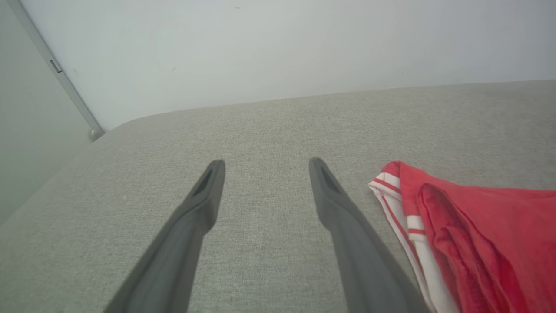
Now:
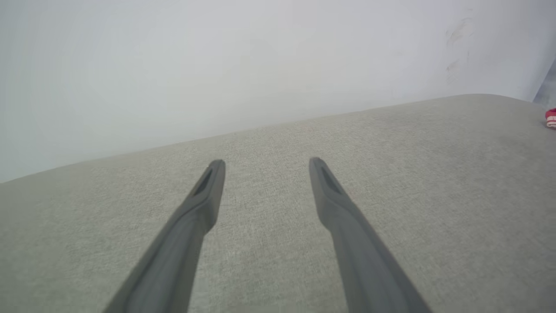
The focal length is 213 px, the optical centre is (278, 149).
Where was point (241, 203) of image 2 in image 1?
[348, 145]
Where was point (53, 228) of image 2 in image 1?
[202, 148]
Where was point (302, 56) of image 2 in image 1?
[395, 25]
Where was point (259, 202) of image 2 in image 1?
[364, 146]
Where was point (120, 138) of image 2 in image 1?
[219, 95]
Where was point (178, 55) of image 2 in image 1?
[276, 22]
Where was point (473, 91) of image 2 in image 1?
out of view
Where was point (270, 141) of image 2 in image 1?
[364, 102]
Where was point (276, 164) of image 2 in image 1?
[374, 121]
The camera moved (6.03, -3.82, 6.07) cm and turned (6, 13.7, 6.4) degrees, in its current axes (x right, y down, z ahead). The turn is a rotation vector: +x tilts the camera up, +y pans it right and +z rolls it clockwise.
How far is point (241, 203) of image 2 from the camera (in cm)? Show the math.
Same point in image 1: (348, 145)
Lens distortion: small
With the camera's turn undone = (348, 145) rotated by (-6, -13.7, -6.4) degrees = (295, 162)
Disparity in x = 295 − 241 = 54 px
Pixels from centre = 295 − 278 = 17 px
Depth = (focal length × move right − pixels from centre × move ahead) / disparity = (213 × 6.03 − 17 × 6.07) / 54 = (1284.39 − 103.19) / 54 = 1181.2 / 54 = 21.9 cm
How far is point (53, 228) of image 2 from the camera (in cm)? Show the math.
Same point in image 1: (202, 148)
Lens distortion: too large to triangulate
Estimated depth ≈ 20.8 cm
